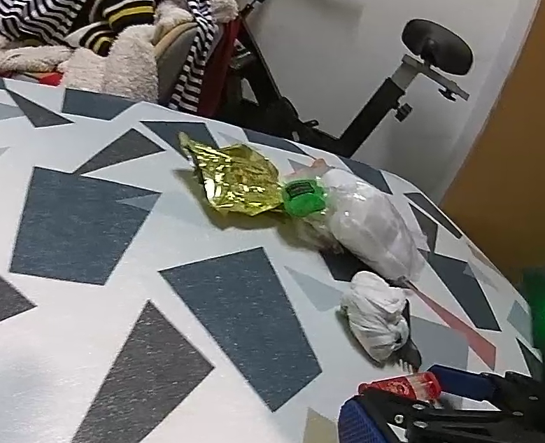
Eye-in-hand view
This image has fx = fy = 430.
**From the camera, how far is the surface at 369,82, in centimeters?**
137.6 centimeters

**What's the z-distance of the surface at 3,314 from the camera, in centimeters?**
20.3 centimeters

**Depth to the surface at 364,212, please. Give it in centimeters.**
38.3 centimeters

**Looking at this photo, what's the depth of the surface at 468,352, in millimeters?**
391 millimeters

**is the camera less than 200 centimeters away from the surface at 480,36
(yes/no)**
Yes

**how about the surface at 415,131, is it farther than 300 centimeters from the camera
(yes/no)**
No

